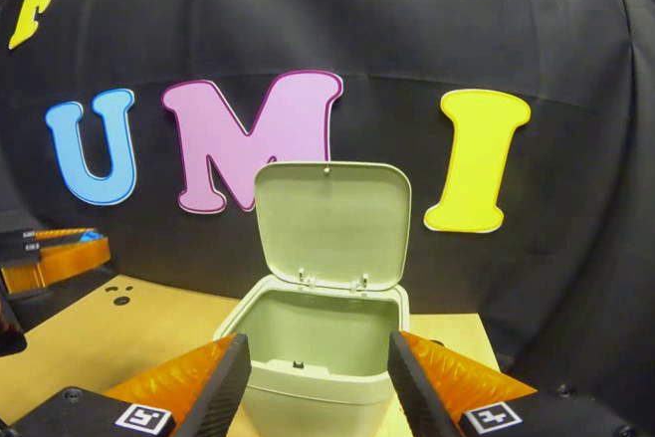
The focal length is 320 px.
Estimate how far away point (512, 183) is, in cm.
49.3
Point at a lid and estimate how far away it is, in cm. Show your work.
Location: (331, 206)
Opposite edges: (257, 222), (409, 227)
Size in pixels = sqrt((409 - 257)**2 + (227 - 222)**2) = 152 px
Real size ~ 18.6 cm
Distance from the camera = focal length * real size / size in pixels = 320 * 18.6 / 152 = 39.2 cm
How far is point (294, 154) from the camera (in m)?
0.552
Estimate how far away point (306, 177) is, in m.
0.363
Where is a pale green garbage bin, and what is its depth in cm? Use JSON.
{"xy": [319, 314], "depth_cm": 45.6}
